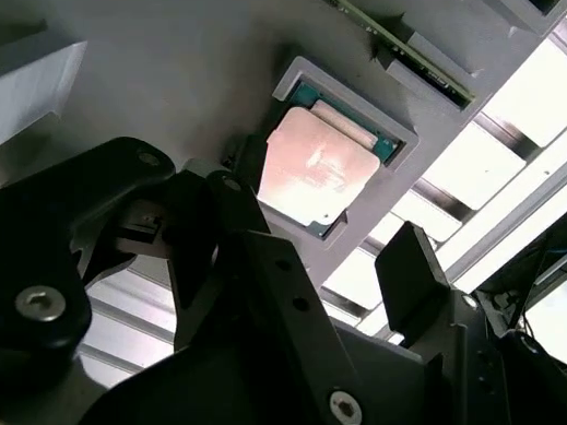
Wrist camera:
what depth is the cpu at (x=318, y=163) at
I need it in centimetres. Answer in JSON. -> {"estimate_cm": 17}
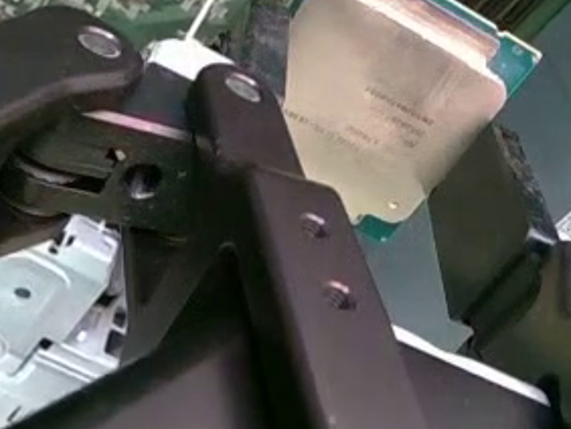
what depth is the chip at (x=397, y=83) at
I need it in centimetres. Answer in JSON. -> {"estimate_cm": 14}
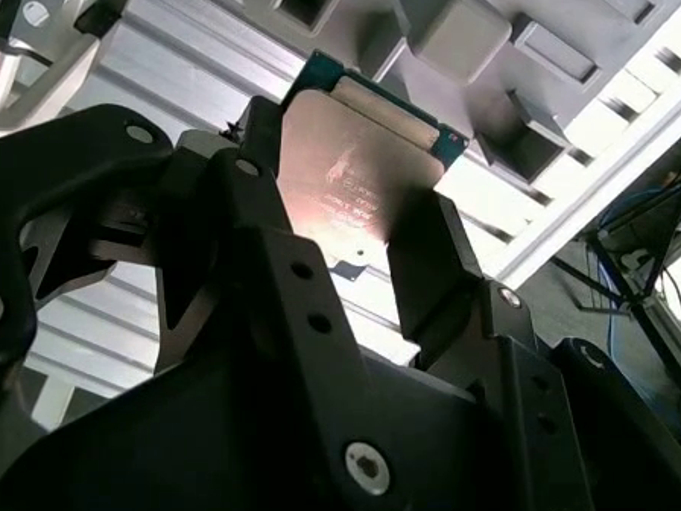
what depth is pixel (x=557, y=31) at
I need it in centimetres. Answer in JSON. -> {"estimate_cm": 36}
